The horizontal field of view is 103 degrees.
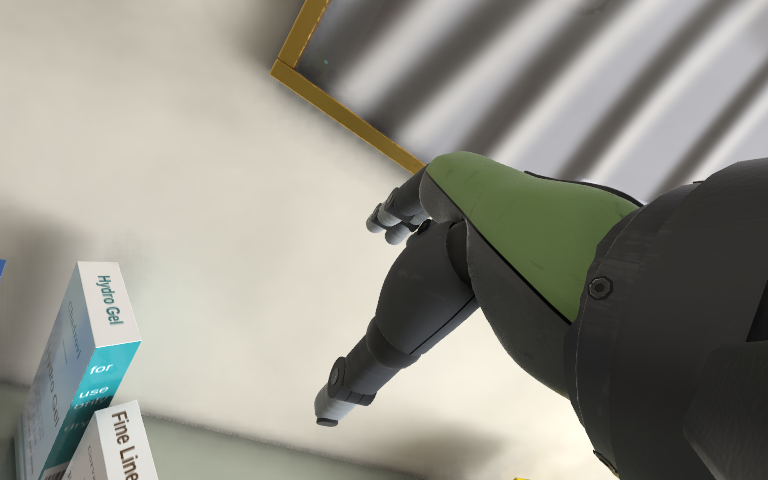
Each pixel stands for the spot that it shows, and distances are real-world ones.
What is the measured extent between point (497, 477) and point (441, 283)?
2.773 ft

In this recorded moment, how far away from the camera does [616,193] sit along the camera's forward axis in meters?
0.069

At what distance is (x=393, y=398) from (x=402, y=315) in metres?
0.491

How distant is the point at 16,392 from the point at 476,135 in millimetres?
649

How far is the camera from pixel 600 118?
1.104ft

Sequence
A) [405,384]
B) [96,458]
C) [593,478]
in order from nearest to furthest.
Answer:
[96,458] < [405,384] < [593,478]

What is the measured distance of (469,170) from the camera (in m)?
0.103

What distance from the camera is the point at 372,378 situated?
0.118 meters

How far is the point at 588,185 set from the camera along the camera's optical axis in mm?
76

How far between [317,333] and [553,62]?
1.389ft

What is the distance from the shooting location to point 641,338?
0.039m

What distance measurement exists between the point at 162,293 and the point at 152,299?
0.015m

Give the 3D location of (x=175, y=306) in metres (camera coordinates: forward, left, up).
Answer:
(0.383, 0.259, -0.083)

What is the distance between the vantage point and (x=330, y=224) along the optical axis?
36.3cm

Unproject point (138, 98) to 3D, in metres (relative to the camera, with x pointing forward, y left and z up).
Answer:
(0.280, 0.223, 0.129)

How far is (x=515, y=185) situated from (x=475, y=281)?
27 mm

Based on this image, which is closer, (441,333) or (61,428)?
(441,333)

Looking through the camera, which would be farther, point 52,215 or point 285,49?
point 52,215

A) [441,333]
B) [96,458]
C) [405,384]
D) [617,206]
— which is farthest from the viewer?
[405,384]

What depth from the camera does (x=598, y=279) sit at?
0.163 ft

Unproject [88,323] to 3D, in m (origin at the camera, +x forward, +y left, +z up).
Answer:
(0.251, 0.241, -0.068)

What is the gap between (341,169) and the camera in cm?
33.6

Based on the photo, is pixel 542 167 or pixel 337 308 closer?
pixel 542 167
